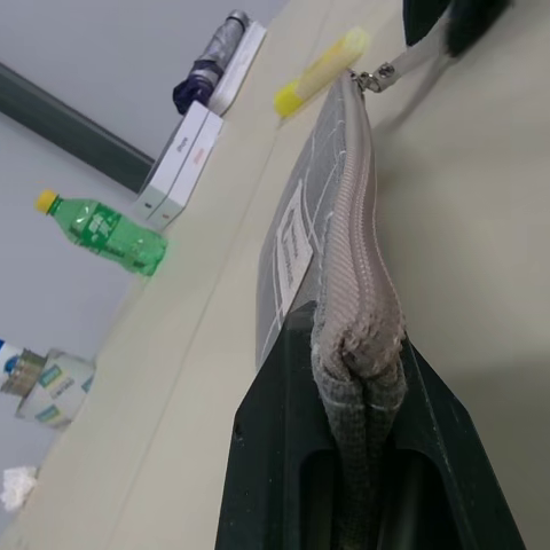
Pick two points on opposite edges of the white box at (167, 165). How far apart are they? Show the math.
True size ≈ 18.5 cm
Endpoints: (140, 217), (200, 104)
Size in the image = √((200 - 140)² + (217 - 104)²) = 128 px
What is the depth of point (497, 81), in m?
0.17
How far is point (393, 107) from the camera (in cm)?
23.5
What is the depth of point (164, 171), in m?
0.59
